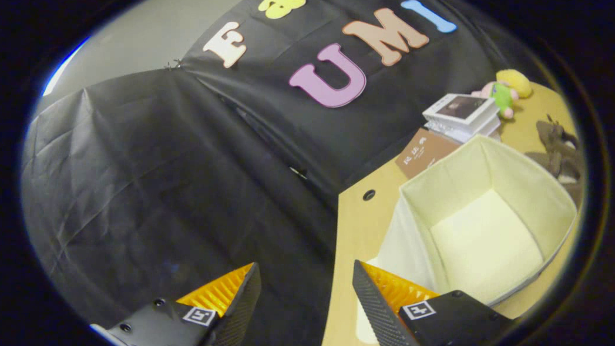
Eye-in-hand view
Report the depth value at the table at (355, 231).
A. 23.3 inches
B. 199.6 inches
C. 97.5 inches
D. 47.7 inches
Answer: A. 23.3 inches
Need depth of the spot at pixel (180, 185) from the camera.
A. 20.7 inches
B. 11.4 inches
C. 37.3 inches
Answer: A. 20.7 inches
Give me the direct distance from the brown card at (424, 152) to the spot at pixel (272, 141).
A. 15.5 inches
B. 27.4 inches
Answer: B. 27.4 inches
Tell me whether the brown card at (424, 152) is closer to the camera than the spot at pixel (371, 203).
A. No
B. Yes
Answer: B. Yes
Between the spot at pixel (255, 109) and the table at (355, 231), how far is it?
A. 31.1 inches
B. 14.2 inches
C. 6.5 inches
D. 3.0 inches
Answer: A. 31.1 inches
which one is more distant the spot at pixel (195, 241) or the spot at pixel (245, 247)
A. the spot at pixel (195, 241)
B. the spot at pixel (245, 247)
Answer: B. the spot at pixel (245, 247)
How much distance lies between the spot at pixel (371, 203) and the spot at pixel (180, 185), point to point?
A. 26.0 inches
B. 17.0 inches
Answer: A. 26.0 inches
